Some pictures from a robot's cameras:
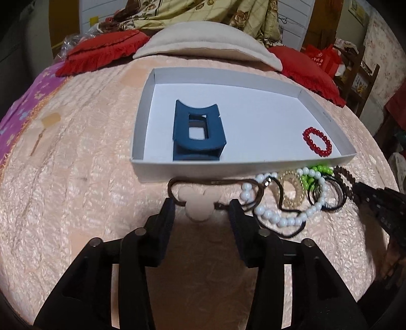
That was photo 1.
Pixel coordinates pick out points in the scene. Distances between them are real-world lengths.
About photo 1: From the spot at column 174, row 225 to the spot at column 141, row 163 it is 5 cm.
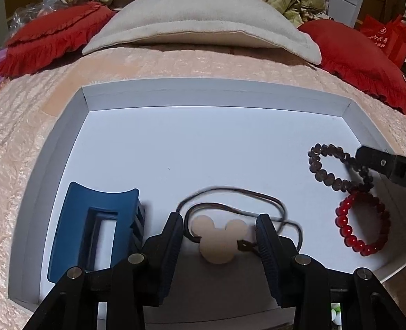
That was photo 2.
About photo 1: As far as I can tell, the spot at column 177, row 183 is 14 cm from the camera.
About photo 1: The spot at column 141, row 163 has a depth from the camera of 11 cm.
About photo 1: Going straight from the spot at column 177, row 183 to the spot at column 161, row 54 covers 38 cm.
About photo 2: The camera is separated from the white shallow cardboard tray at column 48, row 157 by 14 cm.
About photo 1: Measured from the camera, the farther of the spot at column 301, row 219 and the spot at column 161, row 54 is the spot at column 161, row 54.
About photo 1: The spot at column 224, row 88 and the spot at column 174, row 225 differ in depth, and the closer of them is the spot at column 174, row 225.
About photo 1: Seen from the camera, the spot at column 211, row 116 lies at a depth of 15 cm.
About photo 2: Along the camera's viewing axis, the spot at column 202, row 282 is 11 cm out.
